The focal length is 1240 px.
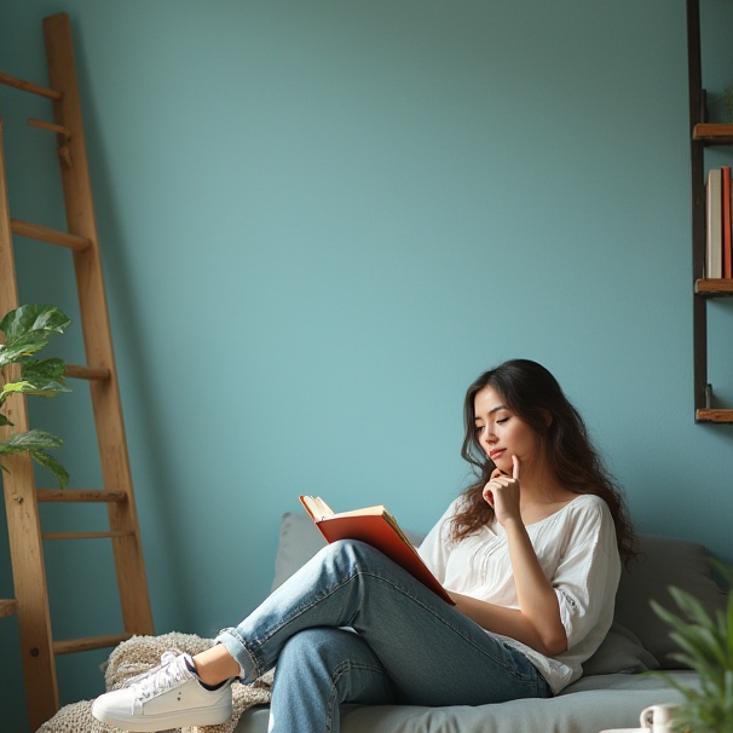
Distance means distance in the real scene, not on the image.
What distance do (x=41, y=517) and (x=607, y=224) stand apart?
1.64 m

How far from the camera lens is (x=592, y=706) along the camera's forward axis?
2.32 m

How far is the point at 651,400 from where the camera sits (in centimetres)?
317

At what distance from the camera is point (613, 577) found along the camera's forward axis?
2596 millimetres

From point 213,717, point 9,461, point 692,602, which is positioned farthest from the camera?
point 9,461

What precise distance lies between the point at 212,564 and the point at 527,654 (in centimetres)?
101

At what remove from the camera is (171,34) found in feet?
10.9

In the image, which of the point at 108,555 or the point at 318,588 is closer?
the point at 318,588

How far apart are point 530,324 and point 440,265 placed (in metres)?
0.27

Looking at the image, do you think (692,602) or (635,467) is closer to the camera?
(692,602)

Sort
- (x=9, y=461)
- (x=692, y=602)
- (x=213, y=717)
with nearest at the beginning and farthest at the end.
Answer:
1. (x=692, y=602)
2. (x=213, y=717)
3. (x=9, y=461)

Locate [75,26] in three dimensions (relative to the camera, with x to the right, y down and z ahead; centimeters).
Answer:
(-78, -91, 334)

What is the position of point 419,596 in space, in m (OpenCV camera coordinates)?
(0.10, 0.44, 2.36)

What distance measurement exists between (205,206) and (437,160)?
0.61 meters

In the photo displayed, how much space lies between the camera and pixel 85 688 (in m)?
3.14

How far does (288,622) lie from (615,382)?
1.23 m

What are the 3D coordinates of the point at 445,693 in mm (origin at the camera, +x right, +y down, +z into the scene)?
(157, 646, 2436)

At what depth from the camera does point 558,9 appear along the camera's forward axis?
3281mm

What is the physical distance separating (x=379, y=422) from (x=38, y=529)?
35.7 inches

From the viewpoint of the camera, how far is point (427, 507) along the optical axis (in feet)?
10.4

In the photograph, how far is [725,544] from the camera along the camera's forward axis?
10.3 ft

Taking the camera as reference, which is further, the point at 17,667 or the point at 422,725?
the point at 17,667

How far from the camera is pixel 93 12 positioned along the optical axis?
3.34 metres
